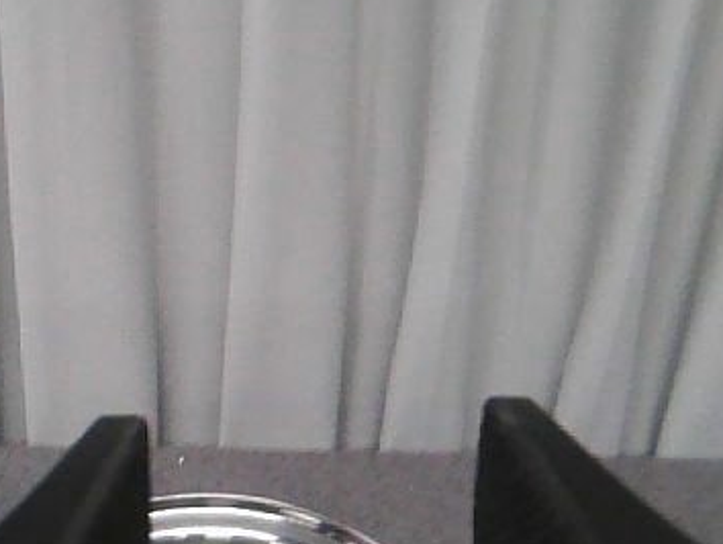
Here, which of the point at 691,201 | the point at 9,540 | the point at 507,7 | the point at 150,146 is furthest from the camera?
the point at 691,201

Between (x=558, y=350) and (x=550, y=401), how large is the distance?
4.6 cm

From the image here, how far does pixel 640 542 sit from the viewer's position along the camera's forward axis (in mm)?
88

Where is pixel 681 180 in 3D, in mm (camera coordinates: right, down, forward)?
(219, -63, 708)

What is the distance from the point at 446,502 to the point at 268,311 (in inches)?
7.38

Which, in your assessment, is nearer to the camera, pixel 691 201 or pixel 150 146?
pixel 150 146

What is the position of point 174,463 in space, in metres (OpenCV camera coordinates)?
(-0.138, 0.141, 0.749)

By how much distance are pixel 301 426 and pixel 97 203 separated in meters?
0.233

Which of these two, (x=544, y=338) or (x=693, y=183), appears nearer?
(x=693, y=183)

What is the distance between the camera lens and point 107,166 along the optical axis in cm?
65.8

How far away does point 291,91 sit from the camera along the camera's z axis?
0.634 metres

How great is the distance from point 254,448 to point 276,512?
0.271 meters

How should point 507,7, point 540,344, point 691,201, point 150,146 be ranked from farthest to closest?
point 540,344
point 691,201
point 150,146
point 507,7

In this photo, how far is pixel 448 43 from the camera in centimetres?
62.6

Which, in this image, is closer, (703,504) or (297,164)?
(297,164)

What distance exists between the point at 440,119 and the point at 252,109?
12.1cm

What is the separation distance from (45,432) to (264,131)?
0.289 m

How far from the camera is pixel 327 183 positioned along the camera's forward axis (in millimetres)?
680

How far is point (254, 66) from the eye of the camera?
24.07 inches

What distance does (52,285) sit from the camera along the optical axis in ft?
2.241

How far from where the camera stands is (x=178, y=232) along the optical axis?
70.3cm

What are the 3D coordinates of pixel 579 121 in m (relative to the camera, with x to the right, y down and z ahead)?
(0.145, -0.100, 0.680)

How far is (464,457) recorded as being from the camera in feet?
2.583
